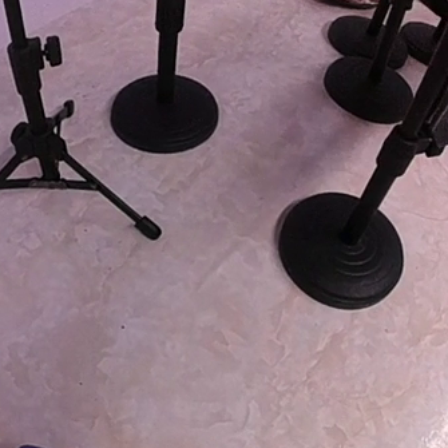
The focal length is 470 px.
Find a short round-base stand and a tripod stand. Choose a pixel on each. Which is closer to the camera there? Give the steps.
Short round-base stand: at (344, 276), depth ≈ 38.1 cm
Tripod stand: at (38, 139), depth ≈ 33.7 cm
Compare the depths: 33.7 < 38.1
Answer: tripod stand
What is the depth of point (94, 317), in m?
0.355
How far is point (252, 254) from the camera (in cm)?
39.7
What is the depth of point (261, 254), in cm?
39.8
